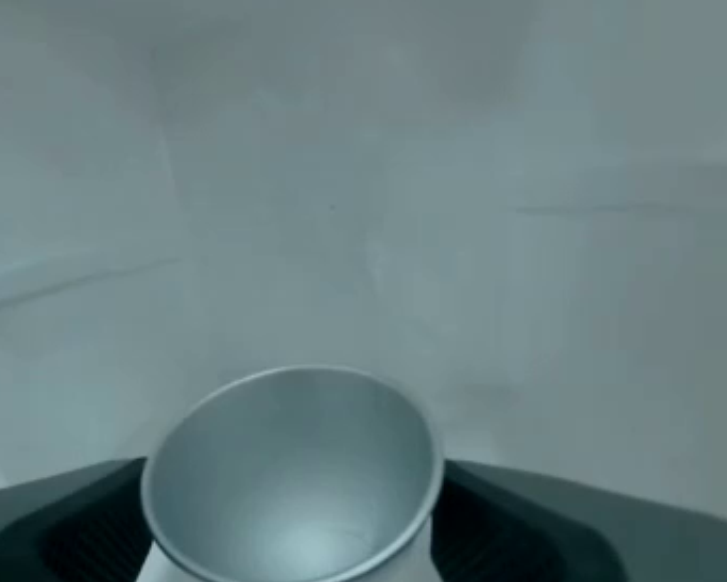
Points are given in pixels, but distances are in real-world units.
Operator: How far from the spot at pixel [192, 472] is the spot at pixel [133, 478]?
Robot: 0.021 m
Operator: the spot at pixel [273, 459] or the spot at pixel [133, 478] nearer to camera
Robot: the spot at pixel [133, 478]
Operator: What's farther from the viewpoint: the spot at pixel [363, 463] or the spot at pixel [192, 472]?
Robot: the spot at pixel [363, 463]
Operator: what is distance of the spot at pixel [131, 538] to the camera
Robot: 0.049 m
